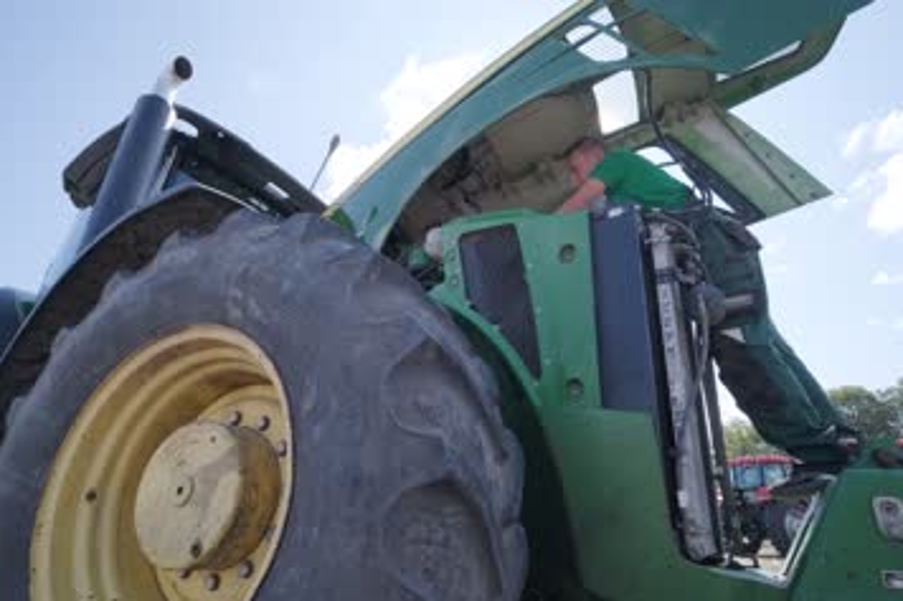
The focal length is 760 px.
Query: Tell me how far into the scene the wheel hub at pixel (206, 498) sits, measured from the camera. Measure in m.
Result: 2.15 m
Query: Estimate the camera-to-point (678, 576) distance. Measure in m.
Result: 2.38 m
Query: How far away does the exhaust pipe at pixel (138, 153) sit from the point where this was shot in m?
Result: 4.05 m
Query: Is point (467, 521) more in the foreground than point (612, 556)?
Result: Yes
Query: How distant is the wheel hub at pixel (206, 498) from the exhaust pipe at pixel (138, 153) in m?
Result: 2.55 m
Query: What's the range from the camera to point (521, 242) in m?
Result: 2.90 m
